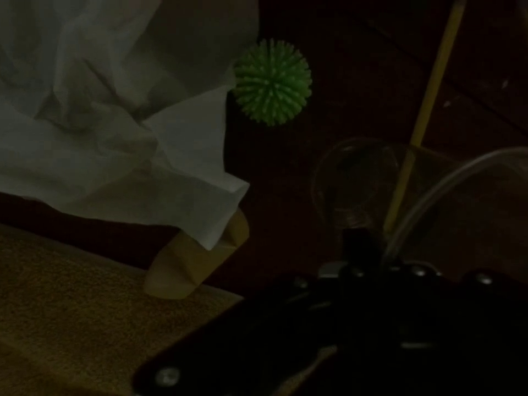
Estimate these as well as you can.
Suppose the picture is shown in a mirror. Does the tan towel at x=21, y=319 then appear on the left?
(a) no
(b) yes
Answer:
(a)
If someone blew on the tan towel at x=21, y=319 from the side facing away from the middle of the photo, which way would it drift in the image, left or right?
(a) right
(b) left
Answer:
(a)
